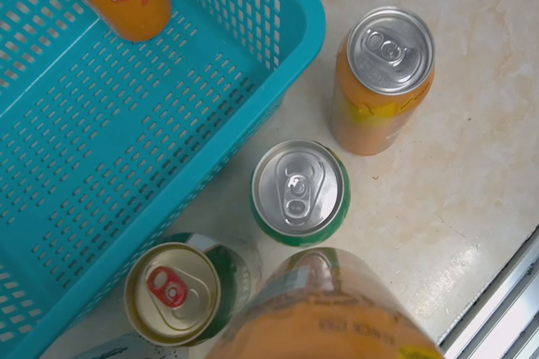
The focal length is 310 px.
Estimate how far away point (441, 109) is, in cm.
30.3
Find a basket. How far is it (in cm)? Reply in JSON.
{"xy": [46, 137], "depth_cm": 29.9}
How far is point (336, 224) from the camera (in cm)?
18.7
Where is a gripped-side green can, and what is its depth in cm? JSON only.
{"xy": [299, 177], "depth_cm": 18.3}
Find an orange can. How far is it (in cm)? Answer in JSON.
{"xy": [386, 52], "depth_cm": 18.9}
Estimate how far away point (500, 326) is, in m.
0.28
